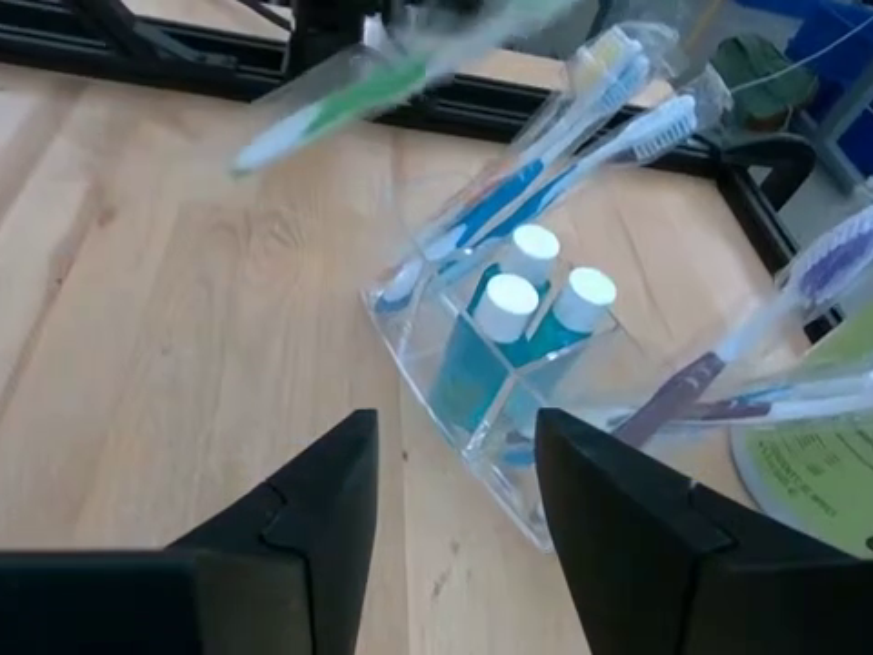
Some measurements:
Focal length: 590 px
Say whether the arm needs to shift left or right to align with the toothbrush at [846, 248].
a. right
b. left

a

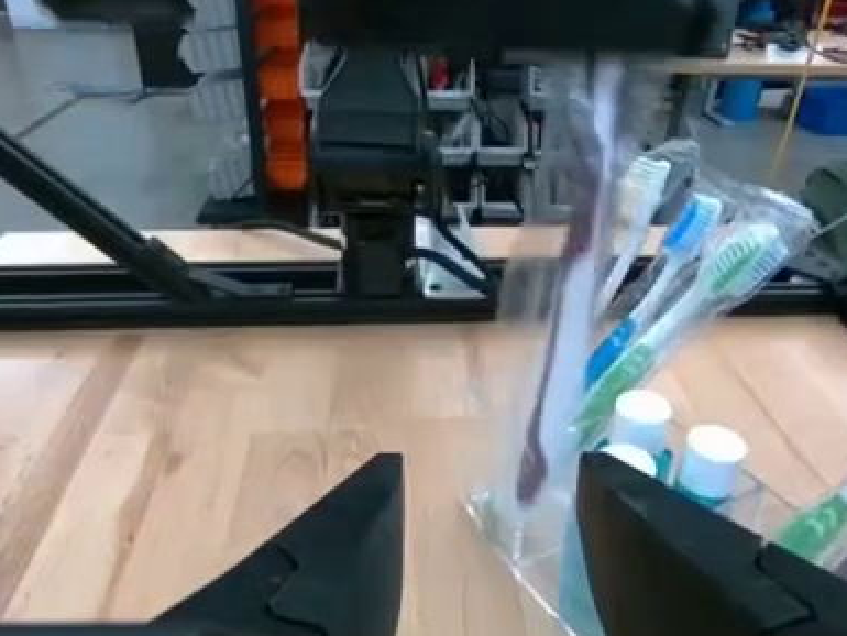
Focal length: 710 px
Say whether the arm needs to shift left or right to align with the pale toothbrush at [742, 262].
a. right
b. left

a

